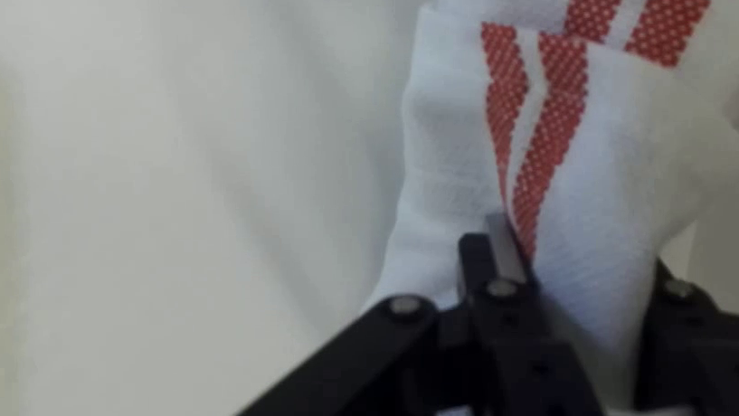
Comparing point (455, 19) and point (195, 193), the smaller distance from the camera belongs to point (455, 19).
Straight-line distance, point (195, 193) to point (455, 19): 10.3 cm.
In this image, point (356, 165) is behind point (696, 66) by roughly 6.9 cm.
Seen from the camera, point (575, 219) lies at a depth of 13.3 cm.
